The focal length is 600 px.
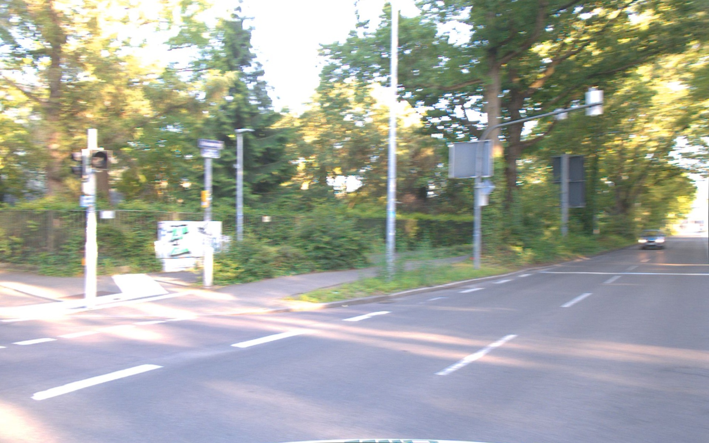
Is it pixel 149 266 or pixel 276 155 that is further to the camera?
pixel 276 155

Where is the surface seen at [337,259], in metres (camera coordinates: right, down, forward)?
(-0.75, 1.32, 19.86)

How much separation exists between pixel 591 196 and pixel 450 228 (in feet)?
41.6

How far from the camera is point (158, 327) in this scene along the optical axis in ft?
32.2

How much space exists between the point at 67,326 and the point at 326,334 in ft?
15.1

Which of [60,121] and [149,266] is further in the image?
[60,121]

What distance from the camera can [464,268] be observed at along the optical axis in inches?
852

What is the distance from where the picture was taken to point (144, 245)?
1784cm

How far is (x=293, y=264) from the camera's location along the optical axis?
58.0 feet

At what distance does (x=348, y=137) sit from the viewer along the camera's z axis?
1685 inches

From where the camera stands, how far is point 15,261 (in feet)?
60.0

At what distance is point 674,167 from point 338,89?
61.1 m

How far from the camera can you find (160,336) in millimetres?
9073

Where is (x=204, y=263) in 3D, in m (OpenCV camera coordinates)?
(-4.12, 1.15, 15.77)

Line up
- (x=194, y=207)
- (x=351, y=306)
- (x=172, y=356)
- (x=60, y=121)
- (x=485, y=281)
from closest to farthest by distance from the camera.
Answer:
(x=172, y=356) < (x=351, y=306) < (x=485, y=281) < (x=60, y=121) < (x=194, y=207)

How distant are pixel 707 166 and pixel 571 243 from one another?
45.9 meters

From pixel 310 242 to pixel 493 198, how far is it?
28.8ft

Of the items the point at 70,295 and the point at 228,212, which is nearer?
the point at 70,295

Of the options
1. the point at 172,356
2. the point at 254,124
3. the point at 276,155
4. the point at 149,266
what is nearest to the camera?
the point at 172,356

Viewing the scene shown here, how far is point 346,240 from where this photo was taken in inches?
773

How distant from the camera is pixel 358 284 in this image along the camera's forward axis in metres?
16.1

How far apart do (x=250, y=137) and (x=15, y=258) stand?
31.2 feet

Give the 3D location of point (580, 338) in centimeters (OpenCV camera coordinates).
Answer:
(316, 165, 856)
